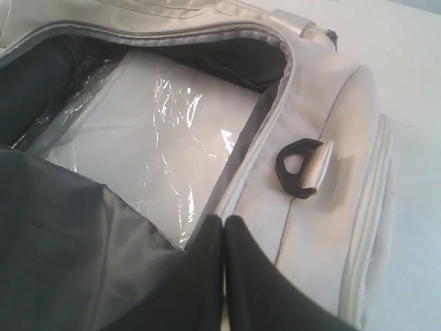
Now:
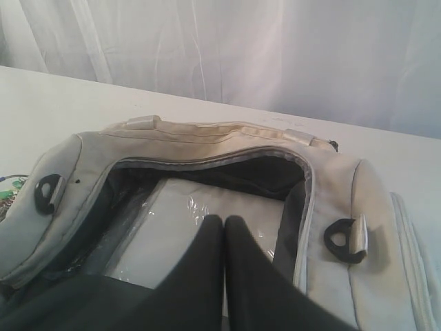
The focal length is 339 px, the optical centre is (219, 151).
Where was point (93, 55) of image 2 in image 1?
out of view
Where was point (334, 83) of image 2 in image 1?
out of view
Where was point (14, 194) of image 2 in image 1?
out of view
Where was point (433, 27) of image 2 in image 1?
out of view
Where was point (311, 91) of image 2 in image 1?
out of view
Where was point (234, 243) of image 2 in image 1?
on the gripper
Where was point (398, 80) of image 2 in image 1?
out of view
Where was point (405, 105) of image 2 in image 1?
out of view
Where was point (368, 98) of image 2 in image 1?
out of view
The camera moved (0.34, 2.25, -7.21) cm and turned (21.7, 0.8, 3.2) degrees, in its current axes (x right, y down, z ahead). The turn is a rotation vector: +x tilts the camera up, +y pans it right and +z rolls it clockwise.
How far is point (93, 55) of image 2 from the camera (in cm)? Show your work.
In image 1: out of view, so can't triangulate
Depth ≈ 107.3 cm
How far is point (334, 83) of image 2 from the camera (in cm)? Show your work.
In image 1: out of view, so can't triangulate
Depth ≈ 73.5 cm
